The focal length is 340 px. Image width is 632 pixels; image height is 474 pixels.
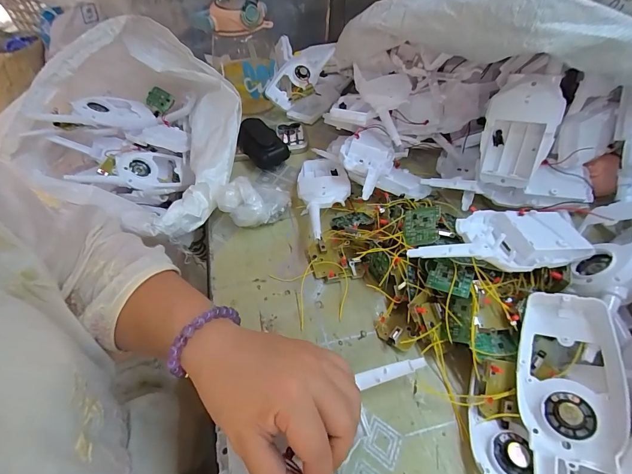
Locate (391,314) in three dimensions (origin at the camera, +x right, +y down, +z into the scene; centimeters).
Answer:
(7.1, 7.3, 32.7)

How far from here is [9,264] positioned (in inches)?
8.05

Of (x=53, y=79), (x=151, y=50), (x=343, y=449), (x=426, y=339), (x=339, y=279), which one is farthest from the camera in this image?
(x=151, y=50)

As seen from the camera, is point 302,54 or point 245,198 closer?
point 245,198

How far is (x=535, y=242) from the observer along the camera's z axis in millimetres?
289

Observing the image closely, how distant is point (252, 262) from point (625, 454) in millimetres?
317

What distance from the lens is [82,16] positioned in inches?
38.94

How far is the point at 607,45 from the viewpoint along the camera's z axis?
267 millimetres

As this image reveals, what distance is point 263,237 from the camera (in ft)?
1.310

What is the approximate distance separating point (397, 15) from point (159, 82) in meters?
0.374

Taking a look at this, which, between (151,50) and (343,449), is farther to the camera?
(151,50)

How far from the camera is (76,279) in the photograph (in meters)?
0.277

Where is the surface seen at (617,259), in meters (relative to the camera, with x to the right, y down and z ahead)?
(0.243, 0.018, 0.286)

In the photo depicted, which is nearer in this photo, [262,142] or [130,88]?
[262,142]

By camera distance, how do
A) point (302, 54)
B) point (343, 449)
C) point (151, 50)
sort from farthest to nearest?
point (302, 54) → point (151, 50) → point (343, 449)

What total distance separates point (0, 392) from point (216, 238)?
0.816 feet

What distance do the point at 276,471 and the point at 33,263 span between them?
203 millimetres

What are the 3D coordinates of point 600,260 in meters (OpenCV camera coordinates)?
(0.247, 0.020, 0.307)

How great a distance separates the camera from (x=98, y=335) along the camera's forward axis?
28.0 centimetres

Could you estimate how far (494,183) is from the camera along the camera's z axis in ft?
1.255

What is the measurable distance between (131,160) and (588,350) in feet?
1.732

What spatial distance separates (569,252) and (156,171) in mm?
481

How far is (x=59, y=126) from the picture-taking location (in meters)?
0.402
